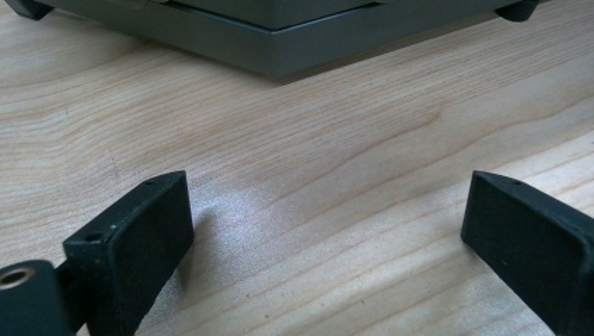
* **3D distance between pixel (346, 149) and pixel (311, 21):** 4.5cm
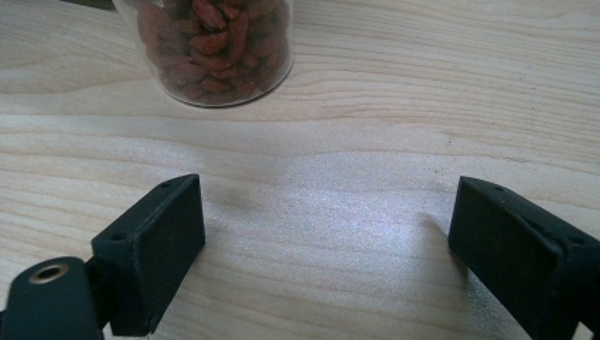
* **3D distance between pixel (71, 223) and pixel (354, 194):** 9.7cm
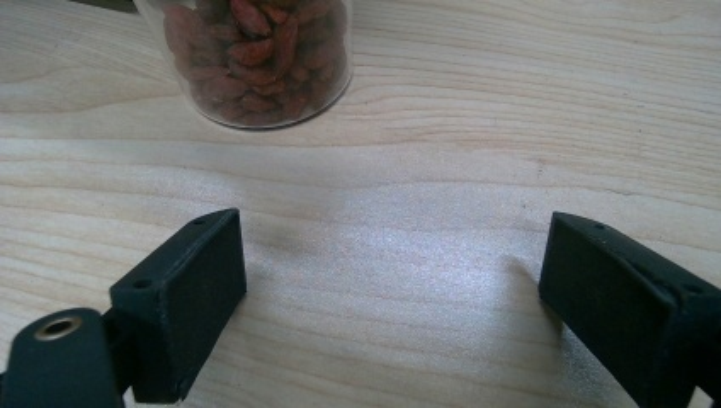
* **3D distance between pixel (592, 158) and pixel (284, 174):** 10.2cm
